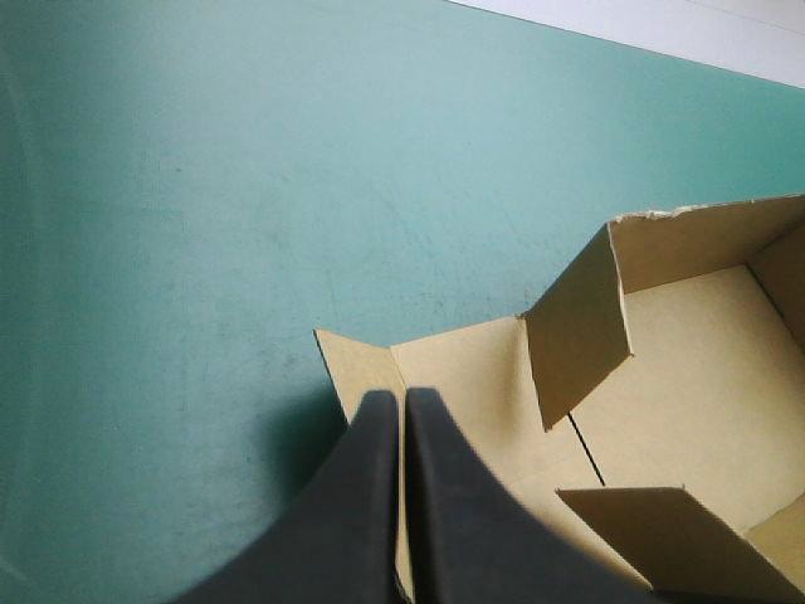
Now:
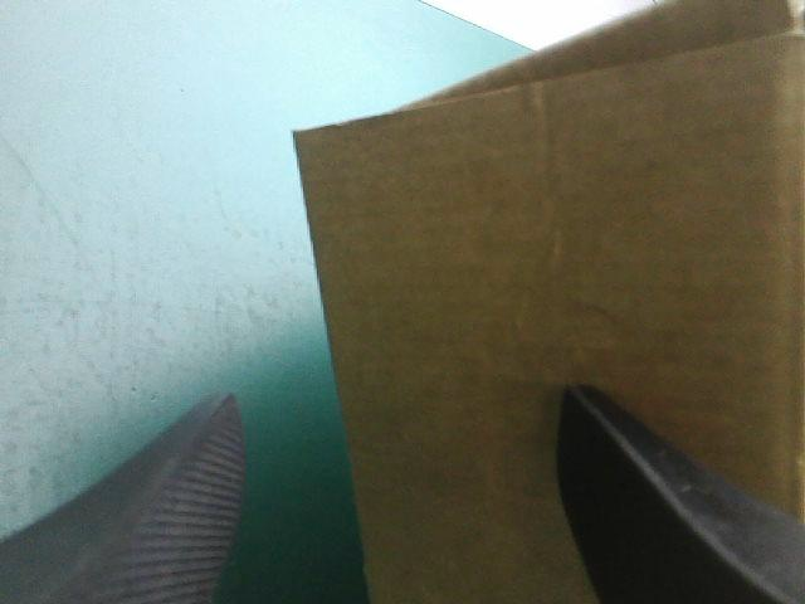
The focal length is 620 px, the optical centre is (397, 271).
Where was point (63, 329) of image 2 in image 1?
[438, 315]
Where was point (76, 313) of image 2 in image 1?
[443, 305]
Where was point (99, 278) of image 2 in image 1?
[451, 280]
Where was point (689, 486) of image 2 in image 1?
on the gripper
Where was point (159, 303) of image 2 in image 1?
[490, 297]
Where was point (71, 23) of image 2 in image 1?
[393, 104]
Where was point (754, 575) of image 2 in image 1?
on the gripper
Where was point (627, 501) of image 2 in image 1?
on the gripper
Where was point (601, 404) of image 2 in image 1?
on the gripper
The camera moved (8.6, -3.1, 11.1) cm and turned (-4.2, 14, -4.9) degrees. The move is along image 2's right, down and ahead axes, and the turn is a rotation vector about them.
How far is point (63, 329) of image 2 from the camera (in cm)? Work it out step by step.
In image 1: (438, 315)
Lens distortion: small
Without the rotation = (438, 315) rotated by (4.2, -14, 4.9) degrees = (283, 266)
Disparity in x = 283 − 63 = 220 px
Pixels from centre = 283 − 397 = -114 px
Depth = (focal length × move right − pixels from centre × move ahead) / disparity = (620 × 8.6 − (-114) × 11.1) / 220 = (5332 − (-1265.4)) / 220 = 6597.4 / 220 = 30.0 cm
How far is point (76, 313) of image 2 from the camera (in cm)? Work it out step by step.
In image 1: (443, 305)
Lens distortion: small
Without the rotation = (443, 305) rotated by (4.2, -14, 4.9) degrees = (289, 257)
Disparity in x = 289 − 76 = 213 px
Pixels from centre = 289 − 397 = -108 px
Depth = (focal length × move right − pixels from centre × move ahead) / disparity = (620 × 8.6 − (-108) × 11.1) / 213 = (5332 − (-1198.8)) / 213 = 6530.8 / 213 = 30.7 cm
